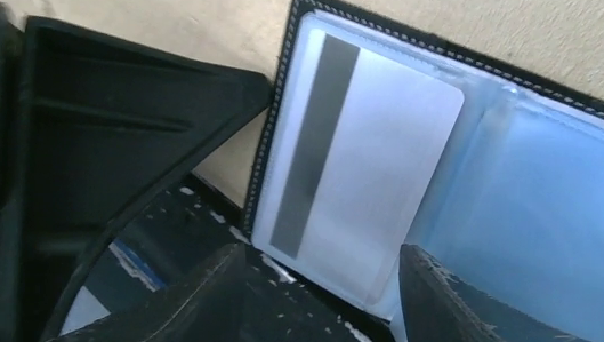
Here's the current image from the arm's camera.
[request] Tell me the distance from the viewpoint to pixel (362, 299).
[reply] 19cm
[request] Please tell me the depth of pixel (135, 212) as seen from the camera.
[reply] 15cm
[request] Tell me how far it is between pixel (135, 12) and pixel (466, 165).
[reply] 16cm
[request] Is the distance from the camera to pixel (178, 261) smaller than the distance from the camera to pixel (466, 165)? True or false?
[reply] False
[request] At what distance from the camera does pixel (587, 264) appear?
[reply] 14cm
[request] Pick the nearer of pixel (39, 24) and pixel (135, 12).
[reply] Pixel (39, 24)
